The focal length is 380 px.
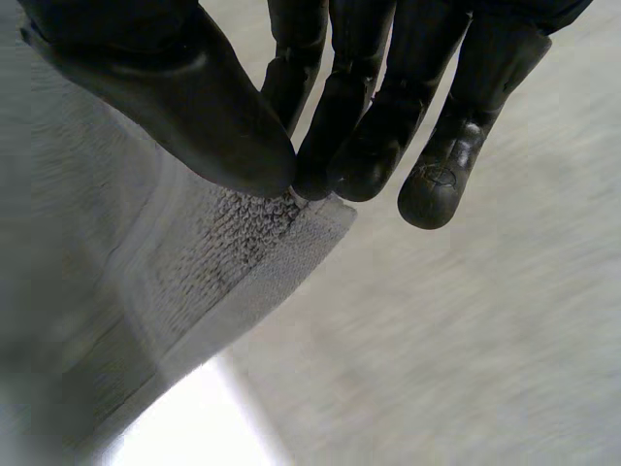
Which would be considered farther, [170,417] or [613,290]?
[613,290]

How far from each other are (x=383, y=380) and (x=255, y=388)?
190 mm

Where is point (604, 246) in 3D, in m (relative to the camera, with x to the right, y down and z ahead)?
(0.406, 0.022, 0.517)

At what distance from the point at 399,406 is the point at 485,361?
0.450ft

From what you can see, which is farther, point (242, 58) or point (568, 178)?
point (242, 58)

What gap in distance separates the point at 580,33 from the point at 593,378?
0.48 metres

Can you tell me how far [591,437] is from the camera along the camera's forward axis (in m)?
0.51

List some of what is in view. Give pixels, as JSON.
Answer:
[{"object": "towel", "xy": [242, 242]}]

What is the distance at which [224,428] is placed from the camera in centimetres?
48.6

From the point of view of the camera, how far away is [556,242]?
1.728ft

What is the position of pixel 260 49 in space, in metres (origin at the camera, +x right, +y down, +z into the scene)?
(-0.074, -0.287, 0.604)

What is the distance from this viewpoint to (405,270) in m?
0.56

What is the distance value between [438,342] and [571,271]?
207mm

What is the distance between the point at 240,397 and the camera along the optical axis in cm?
57.2

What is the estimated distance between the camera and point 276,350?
57.2cm

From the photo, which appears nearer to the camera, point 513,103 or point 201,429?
point 201,429

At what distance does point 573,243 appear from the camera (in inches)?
20.60

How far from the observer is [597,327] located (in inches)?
20.29
